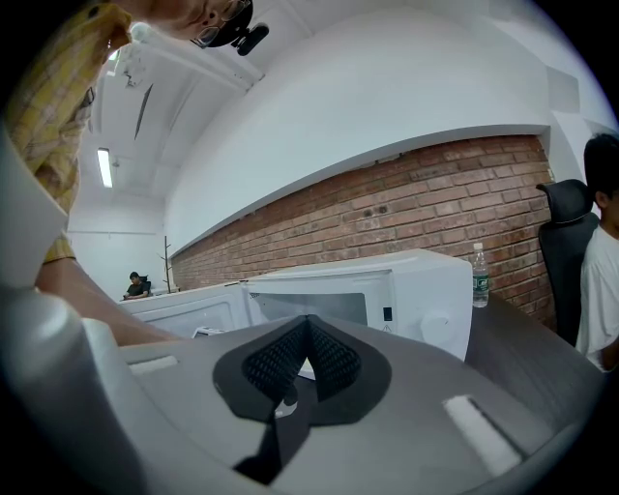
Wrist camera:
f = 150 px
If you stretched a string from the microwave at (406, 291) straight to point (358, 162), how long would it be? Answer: The microwave at (406, 291) and point (358, 162) sit about 624 mm from each other.
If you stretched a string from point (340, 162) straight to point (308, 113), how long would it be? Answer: Point (340, 162) and point (308, 113) sit about 402 mm from each other.
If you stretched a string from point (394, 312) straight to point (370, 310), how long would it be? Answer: Point (394, 312) and point (370, 310) sit about 36 mm from each other.
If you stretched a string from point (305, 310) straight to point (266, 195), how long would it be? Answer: Point (305, 310) and point (266, 195) sit about 650 mm from each other.
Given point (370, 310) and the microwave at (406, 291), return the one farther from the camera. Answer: Seen from the camera, of point (370, 310) and the microwave at (406, 291) the further one is point (370, 310).
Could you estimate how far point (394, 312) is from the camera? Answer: The distance from the camera to point (394, 312) is 174 mm.
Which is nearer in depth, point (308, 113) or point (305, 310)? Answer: Of the two, point (308, 113) and point (305, 310), the one nearest the camera is point (305, 310).
